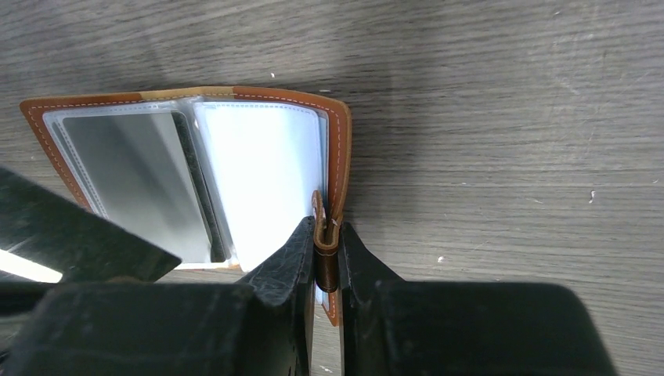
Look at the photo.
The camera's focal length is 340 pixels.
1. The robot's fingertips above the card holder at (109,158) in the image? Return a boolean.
False
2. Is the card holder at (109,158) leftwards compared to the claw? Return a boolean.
True
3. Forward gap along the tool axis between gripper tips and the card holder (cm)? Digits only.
2.9
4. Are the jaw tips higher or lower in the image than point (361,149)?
Lower
